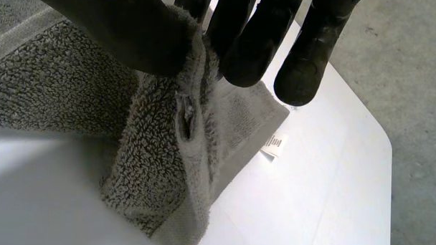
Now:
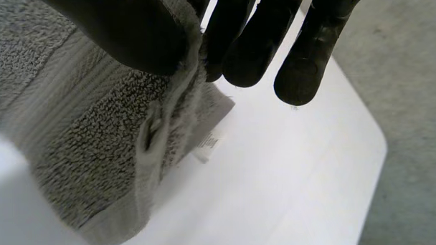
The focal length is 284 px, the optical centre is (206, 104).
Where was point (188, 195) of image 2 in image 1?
[225, 205]
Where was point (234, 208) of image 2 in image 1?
[272, 215]
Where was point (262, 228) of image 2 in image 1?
[303, 236]
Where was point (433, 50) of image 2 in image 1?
[426, 43]
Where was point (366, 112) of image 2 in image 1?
[366, 110]
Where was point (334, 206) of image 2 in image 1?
[362, 207]
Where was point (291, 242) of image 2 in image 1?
out of view
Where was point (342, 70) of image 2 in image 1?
[338, 71]
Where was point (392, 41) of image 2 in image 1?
[385, 37]
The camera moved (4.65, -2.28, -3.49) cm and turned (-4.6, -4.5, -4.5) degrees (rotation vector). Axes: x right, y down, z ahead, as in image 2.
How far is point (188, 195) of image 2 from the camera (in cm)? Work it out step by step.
In image 1: (225, 205)
Lens distortion: small
Without the rotation = (225, 205) rotated by (4.6, 4.5, 4.5) degrees = (240, 183)
Shift in x = 240 - 188 = 52 px
Pixels from centre = 240 - 206 = 34 px
Depth = (focal length · move right - pixels from centre · move ahead) / shift = (284 · 4.65 - 34 · (-3.49)) / 52 = (1320.6 - (-118.66)) / 52 = 1439.26 / 52 = 27.7 cm
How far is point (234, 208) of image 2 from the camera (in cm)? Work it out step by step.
In image 1: (272, 215)
Lens distortion: small
Without the rotation = (272, 215) rotated by (4.6, 4.5, 4.5) degrees = (286, 197)
Shift in x = 286 - 234 = 52 px
Pixels from centre = 286 - 206 = 80 px
Depth = (focal length · move right - pixels from centre · move ahead) / shift = (284 · 4.65 - 80 · (-3.49)) / 52 = (1320.6 - (-279.2)) / 52 = 1599.8 / 52 = 30.8 cm
